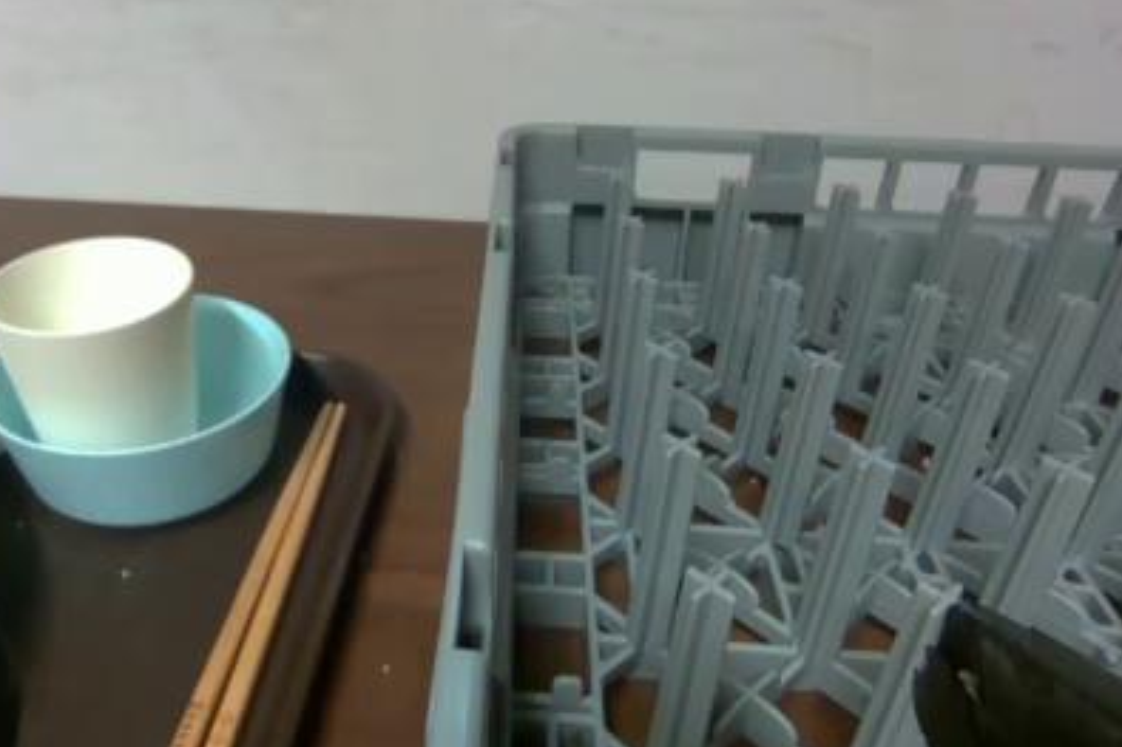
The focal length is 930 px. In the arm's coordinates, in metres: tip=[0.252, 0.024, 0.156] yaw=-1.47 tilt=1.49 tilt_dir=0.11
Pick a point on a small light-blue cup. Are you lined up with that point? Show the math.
Small light-blue cup: pixel (169, 481)
Going straight down, the gripper lands: below the picture
Gap right in the picture ≈ -0.108 m
Gap up in the picture ≈ 0.205 m
Picture right, in the arm's axes = (cos(yaw), sin(yaw)) = (cos(-1.47), sin(-1.47)) = (0.101, -0.995)
Picture up, in the arm's axes = (-sin(yaw), cos(yaw)) = (0.995, 0.101)
Move = gap right × picture right + gap up × picture up = -0.108 × (0.101, -0.995) + 0.205 × (0.995, 0.101) = (0.193, 0.128) m
Target = tip + move = (0.252, 0.024) + (0.193, 0.128) = (0.445, 0.152) m
Distance to move = √(0.193² + 0.128²) = 0.232 m
Lined up (within 0.02 m)? 0.232 ≥ 0.02, so no
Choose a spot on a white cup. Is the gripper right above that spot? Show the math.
White cup: pixel (86, 302)
Going straight down, the gripper lands: below the picture
Gap right in the picture ≈ -0.148 m
Gap up in the picture ≈ 0.256 m
Picture right, in the arm's axes = (cos(yaw), sin(yaw)) = (cos(-1.47), sin(-1.47)) = (0.101, -0.995)
Picture up, in the arm's axes = (-sin(yaw), cos(yaw)) = (0.995, 0.101)
Move = gap right × picture right + gap up × picture up = -0.148 × (0.101, -0.995) + 0.256 × (0.995, 0.101) = (0.240, 0.173) m
Target = tip + move = (0.252, 0.024) + (0.240, 0.173) = (0.492, 0.197) m
Distance to move = √(0.240² + 0.173²) = 0.296 m
Lined up (within 0.02 m)? 0.296 ≥ 0.02, so no
